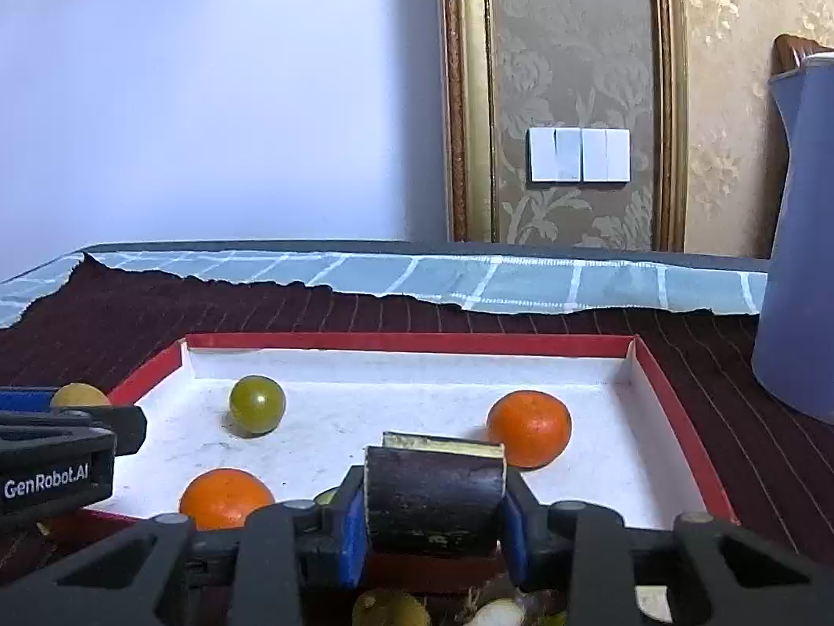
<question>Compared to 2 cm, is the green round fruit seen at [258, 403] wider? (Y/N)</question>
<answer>Y</answer>
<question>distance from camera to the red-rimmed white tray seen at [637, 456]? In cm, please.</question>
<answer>29.1 cm</answer>
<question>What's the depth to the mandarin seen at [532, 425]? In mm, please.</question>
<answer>276 mm</answer>
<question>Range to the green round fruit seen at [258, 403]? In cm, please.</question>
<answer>31.8 cm</answer>
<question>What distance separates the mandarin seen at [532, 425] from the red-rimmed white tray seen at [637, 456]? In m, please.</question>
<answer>0.065 m</answer>
